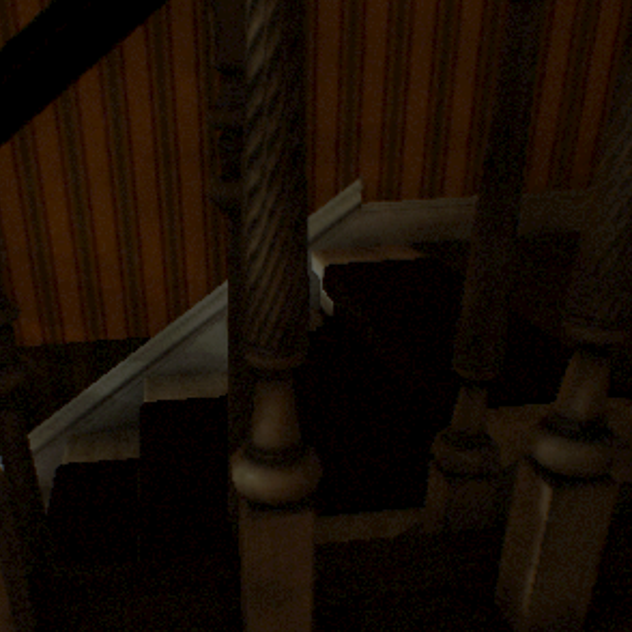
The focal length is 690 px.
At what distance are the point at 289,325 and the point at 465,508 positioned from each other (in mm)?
584

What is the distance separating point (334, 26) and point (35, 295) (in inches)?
55.0

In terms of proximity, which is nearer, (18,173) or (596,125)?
(18,173)

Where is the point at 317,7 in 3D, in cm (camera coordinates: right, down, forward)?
(-2, -99, 241)

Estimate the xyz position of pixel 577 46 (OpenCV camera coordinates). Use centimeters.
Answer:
(87, -91, 266)

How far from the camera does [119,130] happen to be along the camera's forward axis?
237 centimetres

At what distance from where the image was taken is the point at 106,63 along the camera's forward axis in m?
2.30

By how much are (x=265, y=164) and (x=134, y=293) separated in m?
2.06

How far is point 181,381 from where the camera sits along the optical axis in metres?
2.64

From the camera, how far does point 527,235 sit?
2853 mm

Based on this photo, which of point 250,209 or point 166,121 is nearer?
point 250,209

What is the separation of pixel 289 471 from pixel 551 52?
7.72 ft

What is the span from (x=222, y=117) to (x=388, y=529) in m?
0.95

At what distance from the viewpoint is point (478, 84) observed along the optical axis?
262cm

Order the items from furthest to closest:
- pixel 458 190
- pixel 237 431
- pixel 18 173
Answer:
pixel 458 190 > pixel 18 173 > pixel 237 431

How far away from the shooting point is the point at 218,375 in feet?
8.88

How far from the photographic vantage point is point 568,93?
2711 millimetres

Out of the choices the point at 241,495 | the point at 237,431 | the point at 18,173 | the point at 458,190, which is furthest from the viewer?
the point at 458,190

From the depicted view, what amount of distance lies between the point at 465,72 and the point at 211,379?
1.41 metres

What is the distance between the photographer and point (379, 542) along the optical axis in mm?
1037

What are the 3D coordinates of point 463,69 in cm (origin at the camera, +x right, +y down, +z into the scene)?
(48, -83, 259)

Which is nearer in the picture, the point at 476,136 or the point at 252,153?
the point at 252,153

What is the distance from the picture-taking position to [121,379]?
8.70 feet
